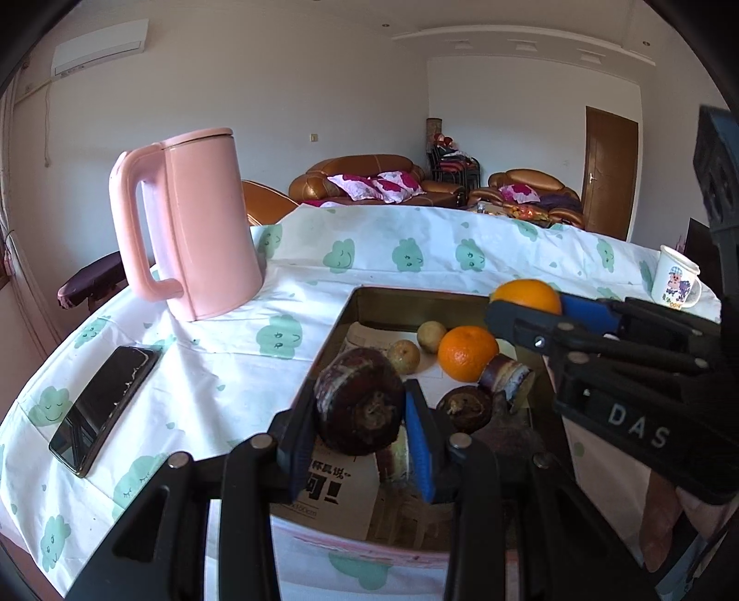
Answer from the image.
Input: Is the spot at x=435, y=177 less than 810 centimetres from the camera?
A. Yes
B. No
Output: A
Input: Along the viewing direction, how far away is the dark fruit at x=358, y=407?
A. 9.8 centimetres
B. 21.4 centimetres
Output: A
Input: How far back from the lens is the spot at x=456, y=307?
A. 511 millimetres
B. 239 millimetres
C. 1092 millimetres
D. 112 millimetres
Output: B
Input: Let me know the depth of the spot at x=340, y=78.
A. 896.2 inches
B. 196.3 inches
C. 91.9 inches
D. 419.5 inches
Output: C
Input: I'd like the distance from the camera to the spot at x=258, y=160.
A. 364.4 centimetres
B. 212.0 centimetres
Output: B
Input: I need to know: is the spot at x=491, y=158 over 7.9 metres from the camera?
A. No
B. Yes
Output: A
